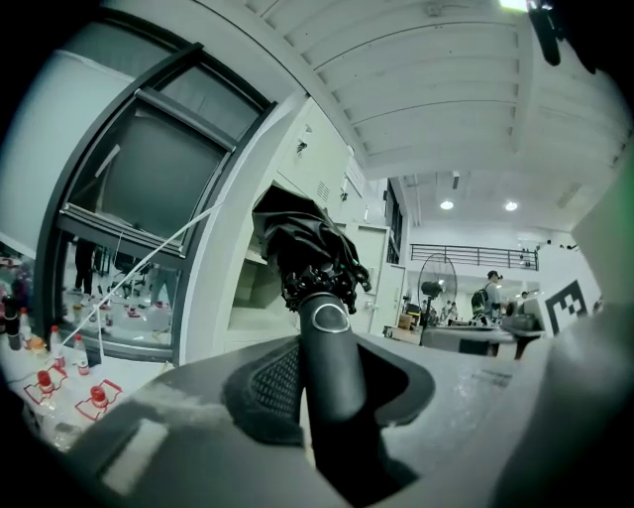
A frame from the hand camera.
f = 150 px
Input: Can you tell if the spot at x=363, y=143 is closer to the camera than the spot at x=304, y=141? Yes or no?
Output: no
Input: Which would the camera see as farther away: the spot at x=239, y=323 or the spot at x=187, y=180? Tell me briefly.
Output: Probably the spot at x=187, y=180.
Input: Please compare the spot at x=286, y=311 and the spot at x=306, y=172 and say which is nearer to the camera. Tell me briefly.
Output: The closer one is the spot at x=306, y=172.
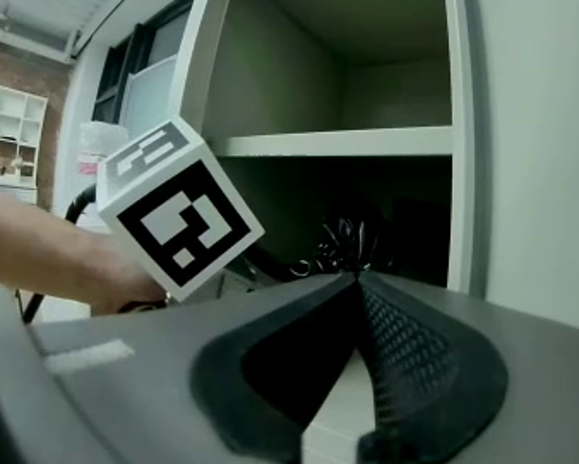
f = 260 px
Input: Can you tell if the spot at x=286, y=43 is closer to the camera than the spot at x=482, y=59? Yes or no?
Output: no
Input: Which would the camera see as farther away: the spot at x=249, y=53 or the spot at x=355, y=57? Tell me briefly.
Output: Probably the spot at x=355, y=57.
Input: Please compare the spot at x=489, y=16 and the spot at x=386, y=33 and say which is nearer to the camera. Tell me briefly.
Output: The closer one is the spot at x=489, y=16.
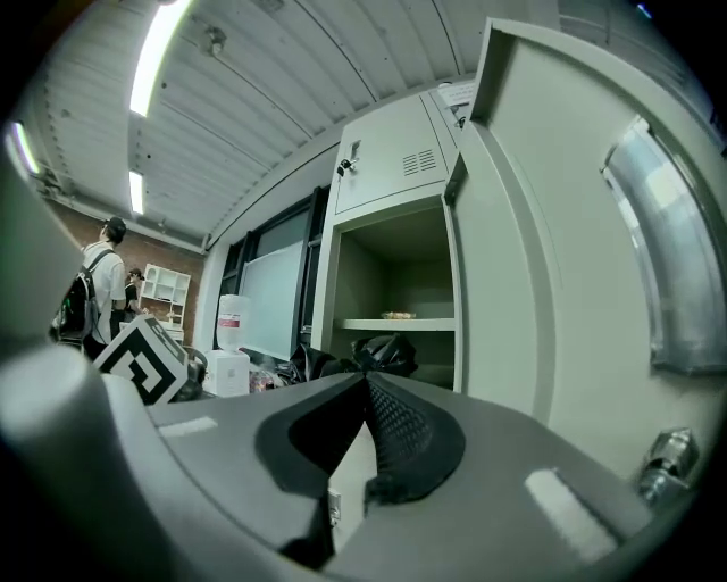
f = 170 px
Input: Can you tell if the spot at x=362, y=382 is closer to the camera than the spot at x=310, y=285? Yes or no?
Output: yes
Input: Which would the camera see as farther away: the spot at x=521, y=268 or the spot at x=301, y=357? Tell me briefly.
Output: Probably the spot at x=301, y=357.
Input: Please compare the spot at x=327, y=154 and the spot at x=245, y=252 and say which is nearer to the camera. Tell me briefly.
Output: The closer one is the spot at x=327, y=154.
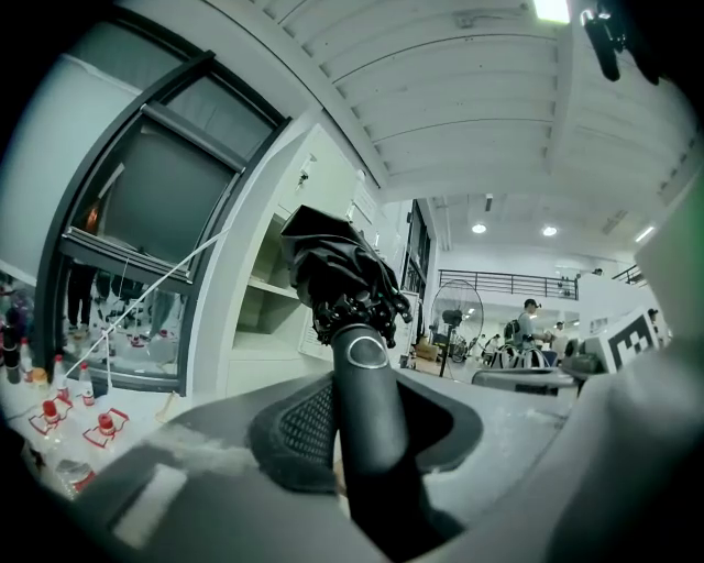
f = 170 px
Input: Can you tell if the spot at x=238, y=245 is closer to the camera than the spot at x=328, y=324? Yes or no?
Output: no
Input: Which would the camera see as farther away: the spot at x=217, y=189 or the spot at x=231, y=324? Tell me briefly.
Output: Probably the spot at x=217, y=189.
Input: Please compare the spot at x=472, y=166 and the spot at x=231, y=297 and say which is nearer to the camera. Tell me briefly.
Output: The closer one is the spot at x=231, y=297.
